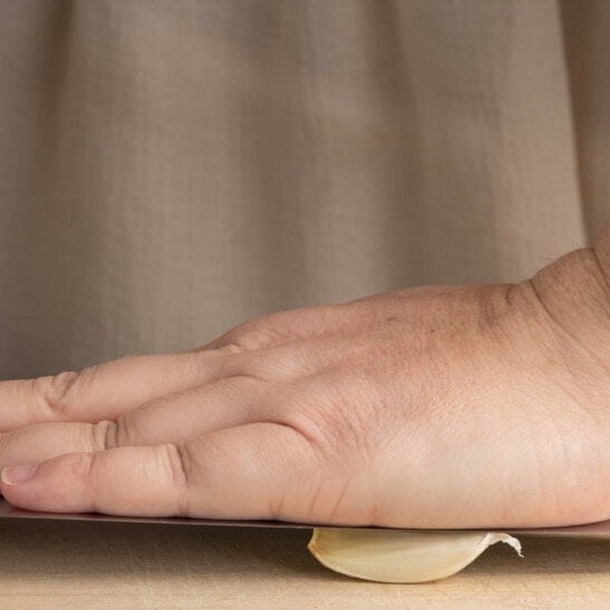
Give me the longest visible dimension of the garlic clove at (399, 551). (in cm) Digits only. 4.2
